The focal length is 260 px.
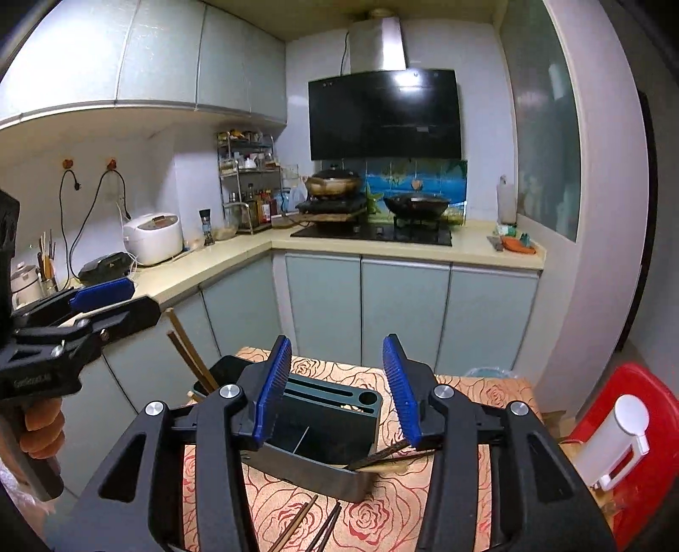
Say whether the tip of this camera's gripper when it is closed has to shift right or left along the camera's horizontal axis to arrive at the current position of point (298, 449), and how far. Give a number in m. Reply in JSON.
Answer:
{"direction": "left", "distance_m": 0.043}

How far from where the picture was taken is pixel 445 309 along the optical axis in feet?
3.297

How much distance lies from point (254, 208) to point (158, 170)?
60.3cm

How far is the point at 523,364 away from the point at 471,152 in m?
1.113

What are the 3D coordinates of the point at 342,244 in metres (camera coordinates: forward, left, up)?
(1.081, -0.021, 0.141)

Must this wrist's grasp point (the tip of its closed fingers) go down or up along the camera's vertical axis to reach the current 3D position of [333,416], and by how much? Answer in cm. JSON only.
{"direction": "down", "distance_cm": 10.3}

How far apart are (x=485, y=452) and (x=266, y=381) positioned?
0.398m

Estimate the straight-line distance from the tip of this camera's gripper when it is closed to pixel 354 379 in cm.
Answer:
39.5

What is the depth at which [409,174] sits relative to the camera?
1372mm

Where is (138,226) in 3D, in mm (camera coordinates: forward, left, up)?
(845, 833, 216)

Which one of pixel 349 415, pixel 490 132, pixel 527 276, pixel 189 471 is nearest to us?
pixel 349 415

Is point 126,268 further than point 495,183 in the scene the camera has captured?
No

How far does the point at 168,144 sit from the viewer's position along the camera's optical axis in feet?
3.178

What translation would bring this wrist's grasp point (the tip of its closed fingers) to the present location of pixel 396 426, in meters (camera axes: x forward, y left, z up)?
(0.244, -0.097, -0.206)

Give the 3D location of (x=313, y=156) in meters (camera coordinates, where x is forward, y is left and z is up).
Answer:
(1.417, 0.140, 0.715)

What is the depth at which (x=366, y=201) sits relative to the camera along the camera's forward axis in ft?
4.690

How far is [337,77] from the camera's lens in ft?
3.840

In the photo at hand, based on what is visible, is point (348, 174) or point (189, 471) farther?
point (348, 174)

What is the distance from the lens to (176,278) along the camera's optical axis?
770 mm

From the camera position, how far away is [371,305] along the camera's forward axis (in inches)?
44.47

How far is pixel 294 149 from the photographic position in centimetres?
156.1

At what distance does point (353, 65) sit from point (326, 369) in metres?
1.563

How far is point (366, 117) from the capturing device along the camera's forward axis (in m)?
1.221

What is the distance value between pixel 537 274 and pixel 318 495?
101.6 centimetres

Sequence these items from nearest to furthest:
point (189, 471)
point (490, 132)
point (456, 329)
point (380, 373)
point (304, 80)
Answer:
1. point (189, 471)
2. point (380, 373)
3. point (456, 329)
4. point (490, 132)
5. point (304, 80)

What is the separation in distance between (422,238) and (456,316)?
364 millimetres

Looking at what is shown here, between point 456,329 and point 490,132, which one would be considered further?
point 490,132
